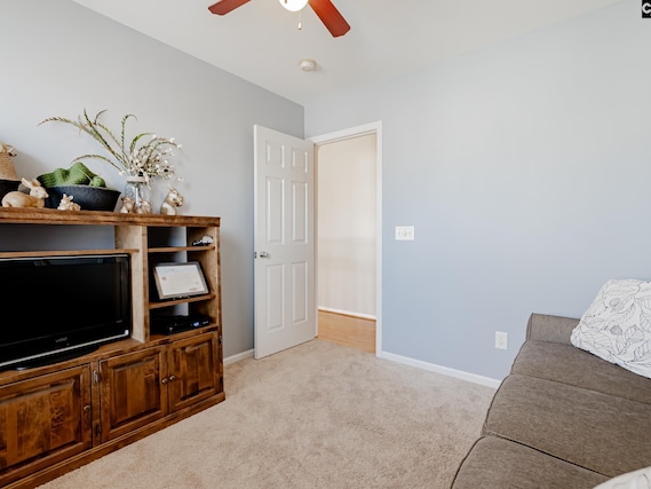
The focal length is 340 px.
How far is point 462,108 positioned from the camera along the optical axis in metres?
2.66

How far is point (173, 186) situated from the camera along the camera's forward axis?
2493mm

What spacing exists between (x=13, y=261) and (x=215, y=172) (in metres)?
1.57

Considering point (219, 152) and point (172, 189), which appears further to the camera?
point (219, 152)

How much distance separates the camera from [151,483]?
1.49 m

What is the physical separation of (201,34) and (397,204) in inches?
78.1

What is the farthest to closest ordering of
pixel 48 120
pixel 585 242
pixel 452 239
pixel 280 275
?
pixel 280 275, pixel 452 239, pixel 585 242, pixel 48 120

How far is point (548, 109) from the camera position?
91.5 inches

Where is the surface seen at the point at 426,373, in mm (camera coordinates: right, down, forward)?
(812, 1050, 2780)

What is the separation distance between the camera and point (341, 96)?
3.33m

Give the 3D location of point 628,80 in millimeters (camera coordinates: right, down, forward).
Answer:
(1791, -969, 2085)

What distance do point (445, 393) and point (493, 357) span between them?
0.47 m

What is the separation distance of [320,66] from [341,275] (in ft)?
9.19

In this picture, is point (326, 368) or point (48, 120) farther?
point (326, 368)

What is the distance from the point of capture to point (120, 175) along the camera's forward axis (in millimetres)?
2191

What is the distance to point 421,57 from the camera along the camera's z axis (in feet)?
8.80

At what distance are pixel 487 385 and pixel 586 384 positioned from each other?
3.84ft

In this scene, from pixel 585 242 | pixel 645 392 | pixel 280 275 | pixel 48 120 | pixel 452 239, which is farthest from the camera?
pixel 280 275

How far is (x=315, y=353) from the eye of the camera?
10.5 ft

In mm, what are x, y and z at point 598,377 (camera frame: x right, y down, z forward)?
(1209, 589, 1554)

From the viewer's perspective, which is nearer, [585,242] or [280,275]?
[585,242]

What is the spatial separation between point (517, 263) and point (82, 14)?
3.28 metres

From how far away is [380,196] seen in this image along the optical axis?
10.1 ft
